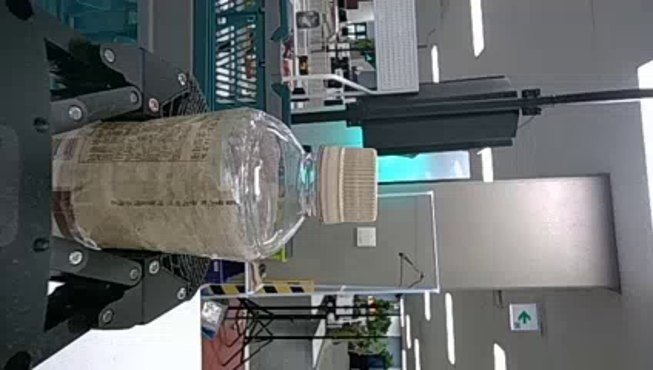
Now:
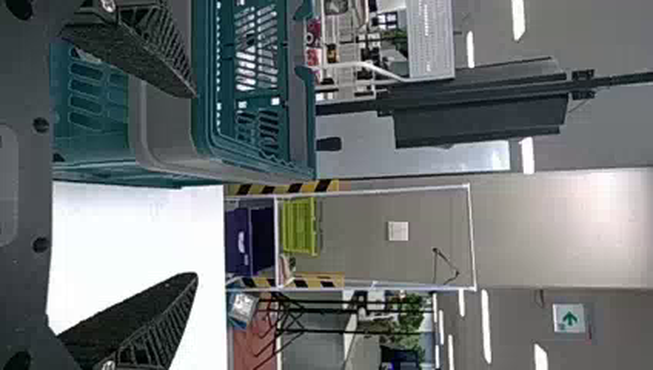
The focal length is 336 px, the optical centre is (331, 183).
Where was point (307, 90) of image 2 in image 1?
[283, 104]
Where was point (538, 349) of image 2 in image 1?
[497, 348]
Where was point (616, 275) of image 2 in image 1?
[563, 275]
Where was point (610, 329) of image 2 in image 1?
[559, 325]
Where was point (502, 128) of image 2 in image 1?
[461, 140]
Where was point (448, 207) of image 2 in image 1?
[414, 213]
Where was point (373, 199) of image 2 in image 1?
hidden
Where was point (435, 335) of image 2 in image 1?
[402, 339]
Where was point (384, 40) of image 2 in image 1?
[353, 50]
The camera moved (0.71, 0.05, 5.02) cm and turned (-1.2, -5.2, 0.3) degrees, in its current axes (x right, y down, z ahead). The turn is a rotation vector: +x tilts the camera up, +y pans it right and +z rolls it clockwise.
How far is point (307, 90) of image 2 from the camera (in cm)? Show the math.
Match in image 1: (283, 104)
Lens distortion: small
Corrected for the turn = (283, 104) rotated by (1.2, 5.2, -0.3) degrees = (313, 97)
Shift in y = 97 - 90 = 7 px, too small to triangulate
Depth: about 51.8 cm
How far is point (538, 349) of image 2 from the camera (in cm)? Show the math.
Match in image 1: (497, 348)
Lens distortion: small
Corrected for the turn = (497, 348) rotated by (1.2, 5.2, -0.3) degrees = (536, 347)
Shift in x = 536 - 538 = -2 px, too small to triangulate
Depth: about 336.6 cm
